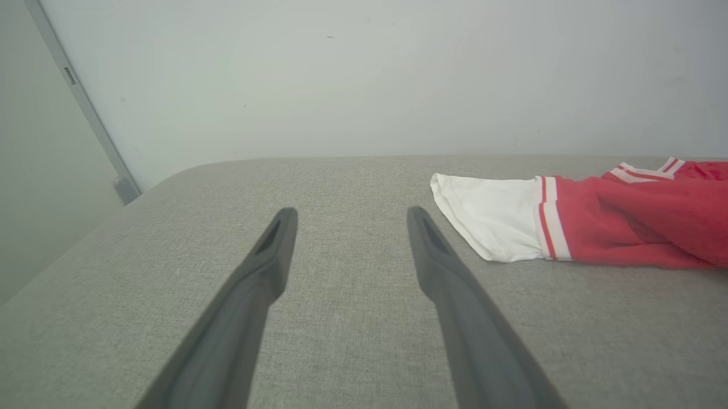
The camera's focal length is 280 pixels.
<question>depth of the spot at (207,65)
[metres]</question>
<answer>0.578 metres</answer>
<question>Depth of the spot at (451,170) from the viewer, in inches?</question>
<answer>14.6 inches</answer>
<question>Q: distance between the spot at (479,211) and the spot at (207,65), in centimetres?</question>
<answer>61.0 centimetres</answer>
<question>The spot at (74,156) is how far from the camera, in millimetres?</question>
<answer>620 millimetres</answer>
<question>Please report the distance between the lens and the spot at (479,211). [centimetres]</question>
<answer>27.7 centimetres</answer>
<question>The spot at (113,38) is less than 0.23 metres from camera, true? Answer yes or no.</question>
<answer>No</answer>
